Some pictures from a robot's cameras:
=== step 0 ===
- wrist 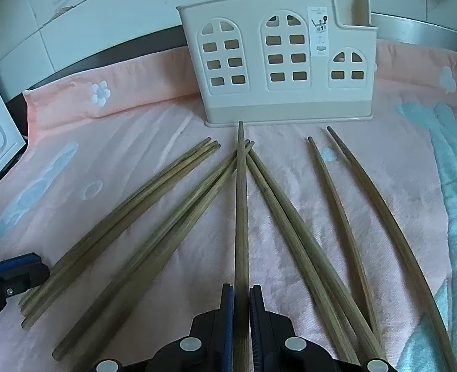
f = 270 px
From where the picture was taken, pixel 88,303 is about one hundred fifty-one millimetres away.
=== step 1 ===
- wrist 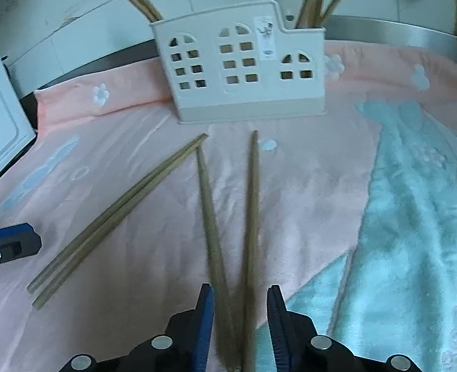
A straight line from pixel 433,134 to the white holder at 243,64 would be two hundred thirty-two millimetres long.
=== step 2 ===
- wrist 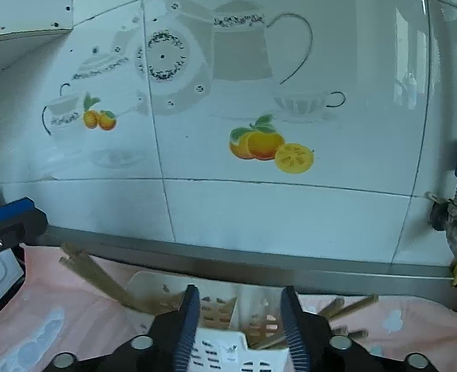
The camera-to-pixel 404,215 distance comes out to two hundred ninety millimetres.
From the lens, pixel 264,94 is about two hundred eighty-three millimetres away.
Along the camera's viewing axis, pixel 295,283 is three hundred forty-seven millimetres out.
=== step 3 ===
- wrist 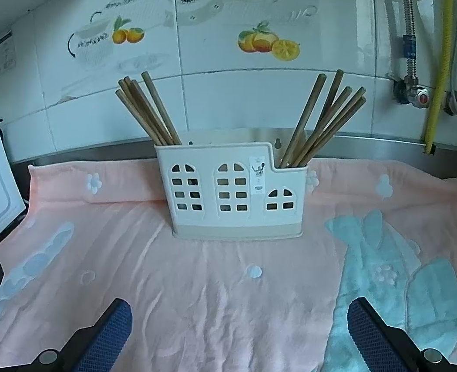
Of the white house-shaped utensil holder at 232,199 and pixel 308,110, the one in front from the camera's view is pixel 308,110.
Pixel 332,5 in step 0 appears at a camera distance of one hundred ninety-one millimetres.
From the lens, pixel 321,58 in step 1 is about two hundred sixty-three millimetres away.
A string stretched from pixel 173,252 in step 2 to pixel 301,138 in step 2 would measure two hundred forty-seven millimetres.
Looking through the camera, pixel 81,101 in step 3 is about four hundred sixty-nine millimetres away.
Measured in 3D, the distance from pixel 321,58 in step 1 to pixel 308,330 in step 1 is two hundred seventy-seven millimetres.
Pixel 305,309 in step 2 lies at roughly three hundred forty millimetres from the camera.
